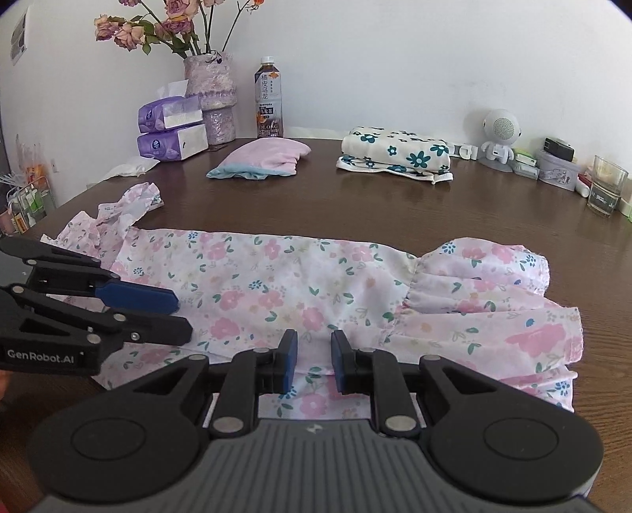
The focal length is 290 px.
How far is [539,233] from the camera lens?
0.951 feet

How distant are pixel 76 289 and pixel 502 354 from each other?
0.26 metres

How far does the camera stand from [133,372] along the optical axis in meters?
0.14

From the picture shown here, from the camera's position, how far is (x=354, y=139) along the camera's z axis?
422mm

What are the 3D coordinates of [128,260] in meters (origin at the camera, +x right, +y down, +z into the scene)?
(-0.179, -0.006, 0.242)

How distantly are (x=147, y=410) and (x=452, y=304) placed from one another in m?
0.17

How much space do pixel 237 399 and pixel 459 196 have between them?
39.9 cm

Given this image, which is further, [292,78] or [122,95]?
[122,95]

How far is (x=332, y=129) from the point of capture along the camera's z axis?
26.05 inches

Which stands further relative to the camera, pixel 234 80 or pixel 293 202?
pixel 234 80

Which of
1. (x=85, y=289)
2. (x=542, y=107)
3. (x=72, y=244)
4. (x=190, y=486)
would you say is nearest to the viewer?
(x=190, y=486)

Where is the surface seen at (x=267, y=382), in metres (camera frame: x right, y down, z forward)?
(-0.016, 0.038, 0.090)

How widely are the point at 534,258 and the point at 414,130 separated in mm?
535

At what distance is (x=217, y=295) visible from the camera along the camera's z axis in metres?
0.20

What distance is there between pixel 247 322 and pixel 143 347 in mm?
71

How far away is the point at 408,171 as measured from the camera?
434 mm

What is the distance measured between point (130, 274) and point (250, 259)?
0.12 metres

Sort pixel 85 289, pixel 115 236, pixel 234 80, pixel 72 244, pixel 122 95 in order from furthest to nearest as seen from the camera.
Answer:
pixel 122 95 → pixel 234 80 → pixel 115 236 → pixel 72 244 → pixel 85 289

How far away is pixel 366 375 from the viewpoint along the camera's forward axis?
87 mm

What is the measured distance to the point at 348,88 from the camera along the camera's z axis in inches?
23.26

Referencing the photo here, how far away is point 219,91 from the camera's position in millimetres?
581

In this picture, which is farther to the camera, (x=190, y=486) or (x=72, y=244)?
(x=72, y=244)

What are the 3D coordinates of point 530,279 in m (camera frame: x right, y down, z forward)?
(0.148, 0.009, 0.164)
